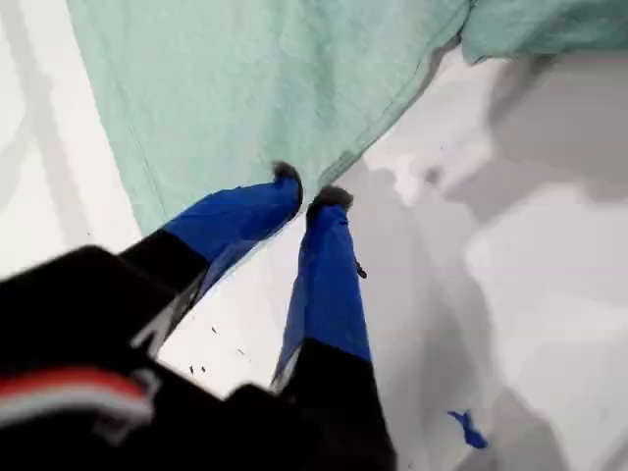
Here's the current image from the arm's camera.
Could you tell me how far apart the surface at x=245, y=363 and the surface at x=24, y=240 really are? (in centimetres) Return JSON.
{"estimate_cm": 22.7}
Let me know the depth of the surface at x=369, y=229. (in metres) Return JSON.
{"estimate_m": 0.184}
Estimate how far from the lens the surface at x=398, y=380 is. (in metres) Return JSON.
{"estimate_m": 0.181}
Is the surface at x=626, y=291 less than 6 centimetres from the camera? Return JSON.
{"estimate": false}
